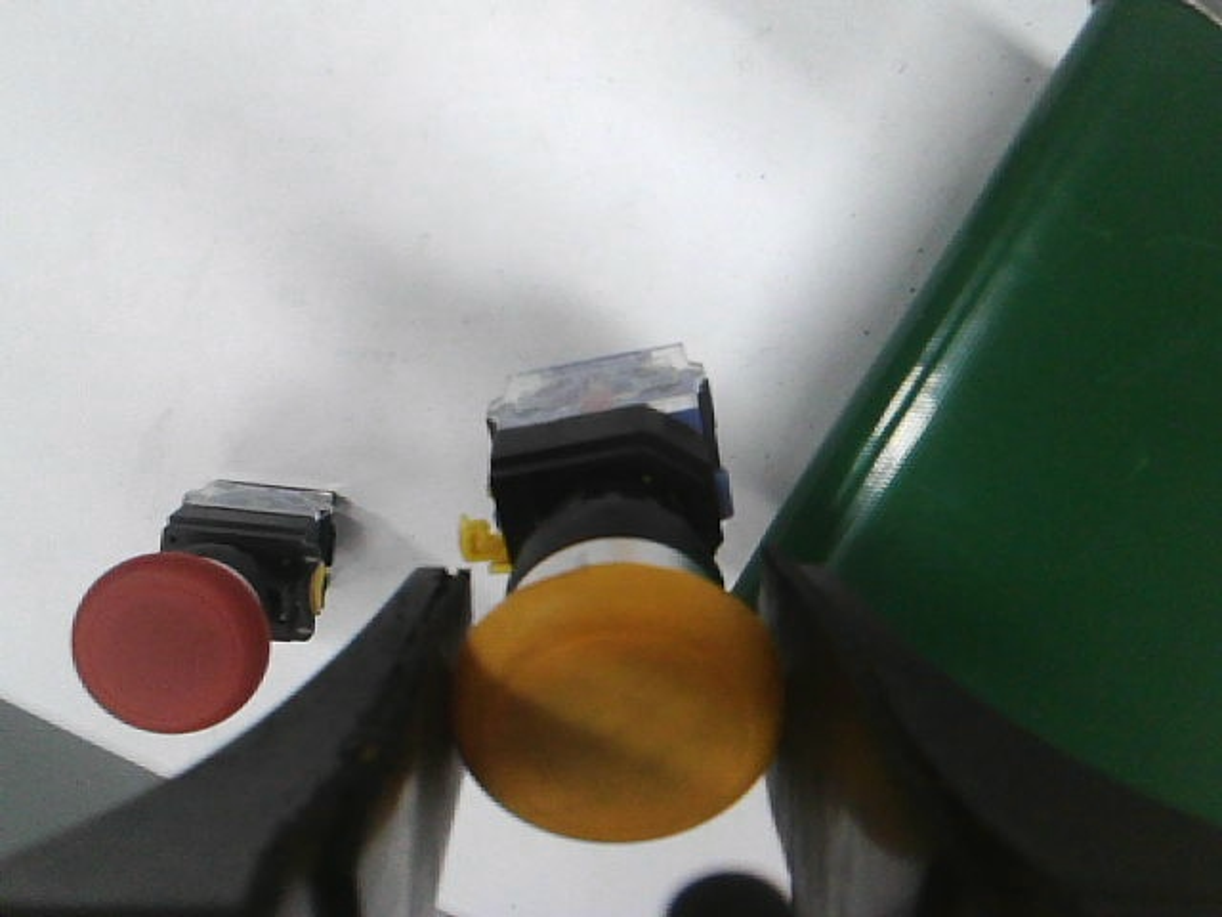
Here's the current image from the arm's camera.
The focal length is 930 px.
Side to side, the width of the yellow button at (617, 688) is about 37 mm.
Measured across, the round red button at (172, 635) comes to 37 mm.
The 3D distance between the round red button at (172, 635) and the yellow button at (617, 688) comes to 123 mm.
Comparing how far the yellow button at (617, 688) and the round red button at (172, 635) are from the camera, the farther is the round red button.
